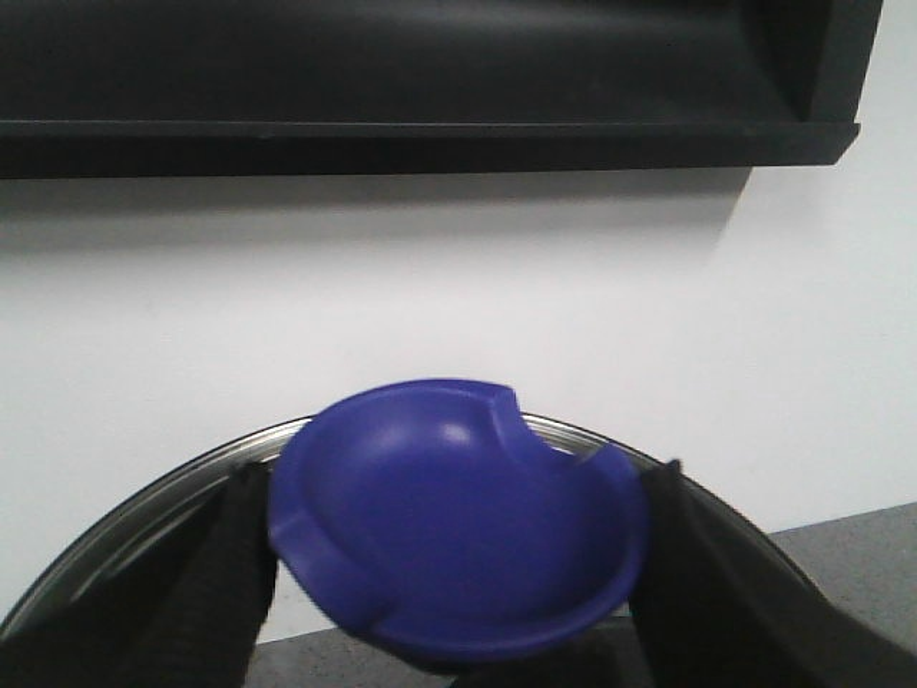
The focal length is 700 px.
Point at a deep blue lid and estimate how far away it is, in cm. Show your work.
Pixel: (450, 538)
Edge pixels: (270, 521), (646, 521)
Size in pixels = 646 − 270 = 376 px
Physical size ≈ 5.5 cm
Distance = focal length × physical size / size in pixels = 700 × 5.5 / 376 = 10.2 cm
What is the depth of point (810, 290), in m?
0.498
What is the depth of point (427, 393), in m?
0.134
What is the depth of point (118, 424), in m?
0.377
